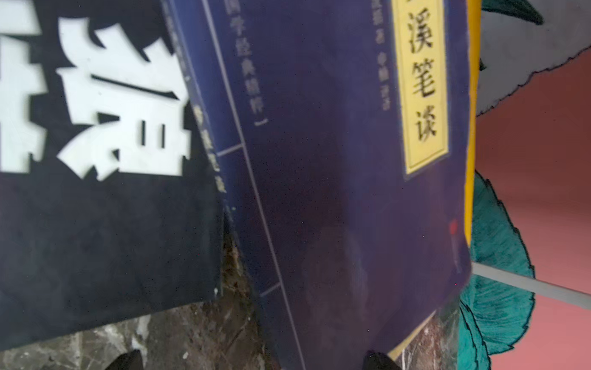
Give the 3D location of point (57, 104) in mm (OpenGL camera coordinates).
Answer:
(-74, 23, -80)

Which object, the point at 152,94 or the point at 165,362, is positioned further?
the point at 165,362

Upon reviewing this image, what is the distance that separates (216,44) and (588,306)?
0.306 metres

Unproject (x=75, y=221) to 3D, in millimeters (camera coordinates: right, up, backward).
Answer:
(-72, -11, -83)

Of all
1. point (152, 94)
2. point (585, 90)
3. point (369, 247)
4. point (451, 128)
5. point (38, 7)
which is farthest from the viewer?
point (585, 90)

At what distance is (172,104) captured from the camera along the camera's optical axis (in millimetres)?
108

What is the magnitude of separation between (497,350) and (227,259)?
408mm

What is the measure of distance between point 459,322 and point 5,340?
18.78 inches

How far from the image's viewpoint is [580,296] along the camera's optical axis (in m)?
0.241

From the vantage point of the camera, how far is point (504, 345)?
38.9cm

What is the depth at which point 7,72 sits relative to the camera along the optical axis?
0.070 m

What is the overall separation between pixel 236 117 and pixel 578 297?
289 mm

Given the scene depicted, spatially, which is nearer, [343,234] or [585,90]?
[343,234]

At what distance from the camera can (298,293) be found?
0.359 ft

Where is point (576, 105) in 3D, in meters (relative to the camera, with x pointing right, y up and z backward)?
(0.246, 0.064, -0.306)

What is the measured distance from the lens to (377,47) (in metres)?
0.123

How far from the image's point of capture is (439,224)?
166 mm

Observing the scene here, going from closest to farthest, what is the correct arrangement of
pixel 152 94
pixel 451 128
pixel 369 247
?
pixel 152 94
pixel 369 247
pixel 451 128

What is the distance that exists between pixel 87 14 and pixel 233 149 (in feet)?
0.206

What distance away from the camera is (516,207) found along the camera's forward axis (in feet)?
1.150

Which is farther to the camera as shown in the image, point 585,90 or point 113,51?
point 585,90

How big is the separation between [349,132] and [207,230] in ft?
0.230

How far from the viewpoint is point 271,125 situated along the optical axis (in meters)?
0.094
